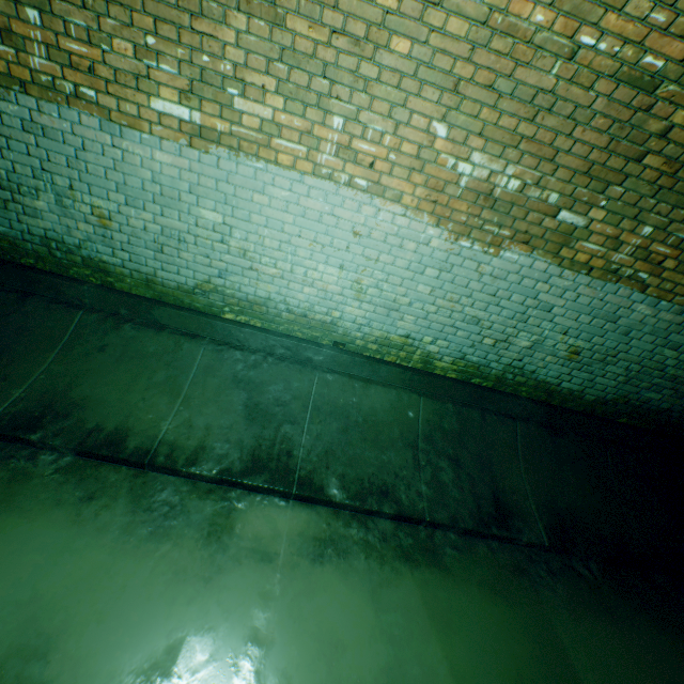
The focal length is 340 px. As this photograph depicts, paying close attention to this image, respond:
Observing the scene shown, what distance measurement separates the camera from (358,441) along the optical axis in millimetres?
3562

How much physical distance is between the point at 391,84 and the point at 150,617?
3.94 m

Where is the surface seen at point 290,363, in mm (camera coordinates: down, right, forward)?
(243, -576, 3801)

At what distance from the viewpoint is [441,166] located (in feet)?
9.12

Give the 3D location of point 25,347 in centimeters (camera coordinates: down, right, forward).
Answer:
(6, -301, 325)

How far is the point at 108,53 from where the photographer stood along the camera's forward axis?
97.1 inches

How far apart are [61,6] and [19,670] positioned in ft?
13.4

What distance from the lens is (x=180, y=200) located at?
10.0 ft

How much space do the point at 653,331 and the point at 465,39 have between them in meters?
3.39

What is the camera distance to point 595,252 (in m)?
3.14

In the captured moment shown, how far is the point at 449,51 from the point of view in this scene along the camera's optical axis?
2287 mm

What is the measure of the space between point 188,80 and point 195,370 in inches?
97.5

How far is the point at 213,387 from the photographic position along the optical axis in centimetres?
350

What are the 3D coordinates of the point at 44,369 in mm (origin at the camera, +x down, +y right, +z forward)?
(253, -2767, 3180)

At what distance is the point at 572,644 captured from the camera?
9.07 ft

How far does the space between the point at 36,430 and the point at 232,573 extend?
1.96 meters

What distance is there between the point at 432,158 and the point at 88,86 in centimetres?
269

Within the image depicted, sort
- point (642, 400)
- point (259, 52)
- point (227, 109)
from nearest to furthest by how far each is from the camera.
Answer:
point (259, 52) → point (227, 109) → point (642, 400)

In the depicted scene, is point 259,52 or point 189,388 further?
point 189,388

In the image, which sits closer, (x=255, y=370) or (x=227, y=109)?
(x=227, y=109)

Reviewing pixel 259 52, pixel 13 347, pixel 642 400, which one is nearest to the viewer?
pixel 259 52

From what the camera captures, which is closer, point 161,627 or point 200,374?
point 161,627

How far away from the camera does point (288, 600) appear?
246 centimetres
